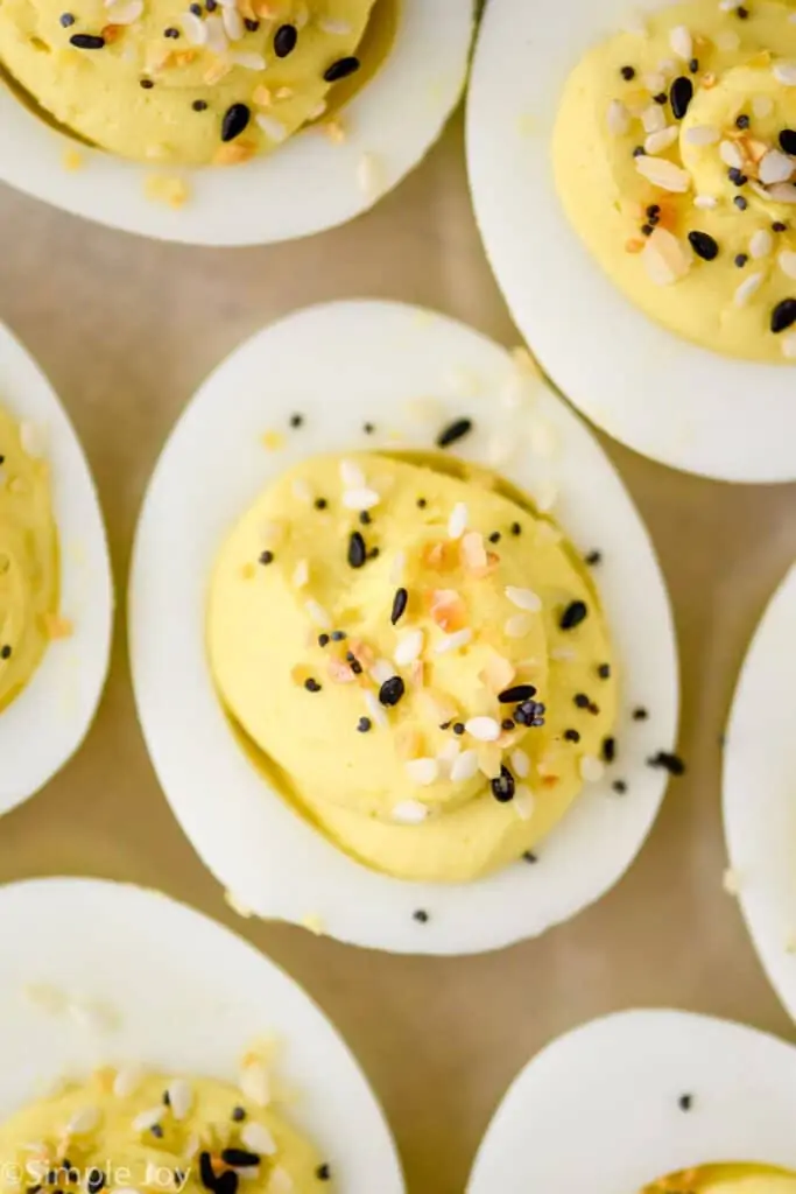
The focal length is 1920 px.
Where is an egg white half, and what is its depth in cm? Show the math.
Pixel: (234, 473)
Opposite edges: (319, 306), (444, 950)
Size in pixels = √((444 − 319)² + (950 − 306)²) = 656 px
True size ≈ 5.5 cm
Distance = focal length × true size / size in pixels = 1920 × 5.5 / 656 = 16.1 cm
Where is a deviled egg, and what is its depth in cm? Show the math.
Pixel: (398, 637)
Opposite edges: (307, 311), (488, 947)
Size in pixels = √((488 − 307)² + (947 − 311)²) = 661 px
True size ≈ 5.4 cm
Distance = focal length × true size / size in pixels = 1920 × 5.4 / 661 = 15.7 cm
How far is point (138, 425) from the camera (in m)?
0.17
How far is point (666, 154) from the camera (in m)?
0.15
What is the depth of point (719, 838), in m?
0.17
